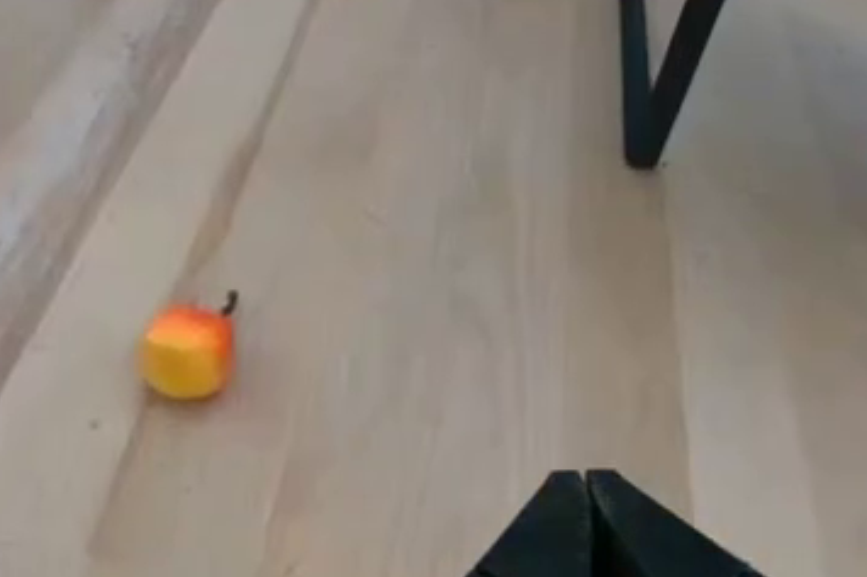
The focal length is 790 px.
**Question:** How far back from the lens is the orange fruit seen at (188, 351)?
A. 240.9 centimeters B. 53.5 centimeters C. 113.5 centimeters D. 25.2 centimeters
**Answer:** D. 25.2 centimeters

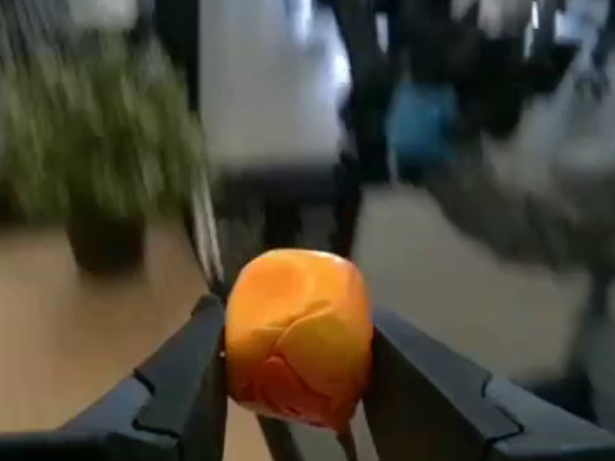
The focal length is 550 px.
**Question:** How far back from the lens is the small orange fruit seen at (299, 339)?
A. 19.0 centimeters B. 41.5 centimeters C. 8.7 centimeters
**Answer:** C. 8.7 centimeters

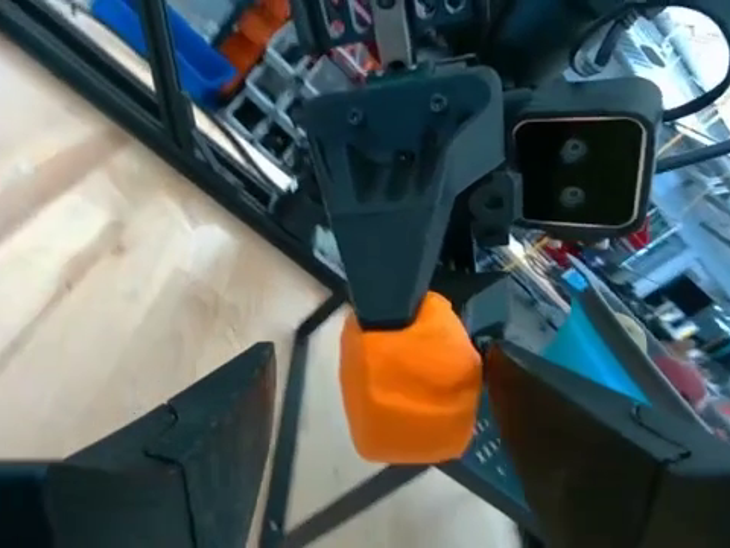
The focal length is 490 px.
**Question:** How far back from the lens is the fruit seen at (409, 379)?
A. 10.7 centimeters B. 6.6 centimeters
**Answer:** A. 10.7 centimeters

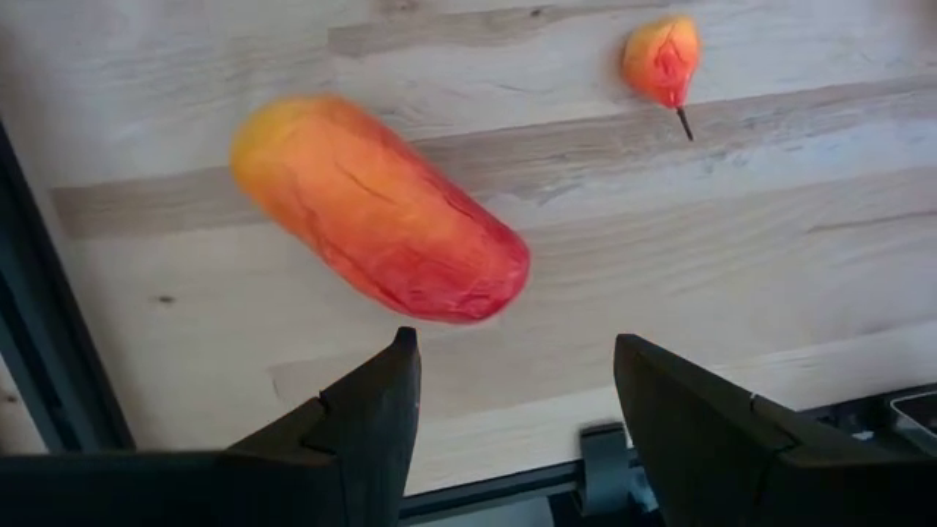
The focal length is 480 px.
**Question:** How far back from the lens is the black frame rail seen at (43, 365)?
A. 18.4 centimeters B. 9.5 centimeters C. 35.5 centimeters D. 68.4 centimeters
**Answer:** A. 18.4 centimeters

